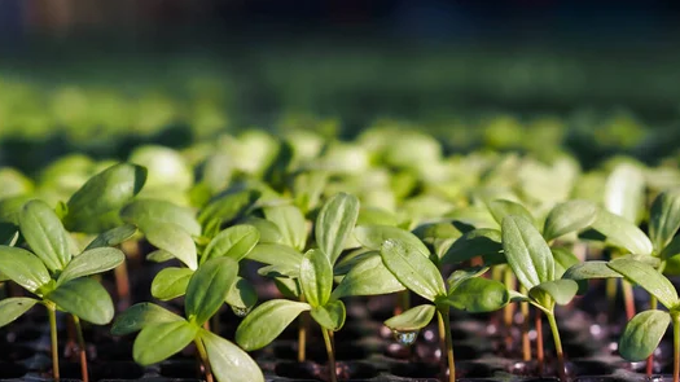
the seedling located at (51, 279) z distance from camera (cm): 40.1
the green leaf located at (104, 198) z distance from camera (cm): 44.3
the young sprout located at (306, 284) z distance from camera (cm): 39.3
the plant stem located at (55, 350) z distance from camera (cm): 40.0
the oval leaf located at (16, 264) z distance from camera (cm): 39.2
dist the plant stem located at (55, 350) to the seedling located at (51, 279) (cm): 2.1
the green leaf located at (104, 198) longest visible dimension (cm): 3.1
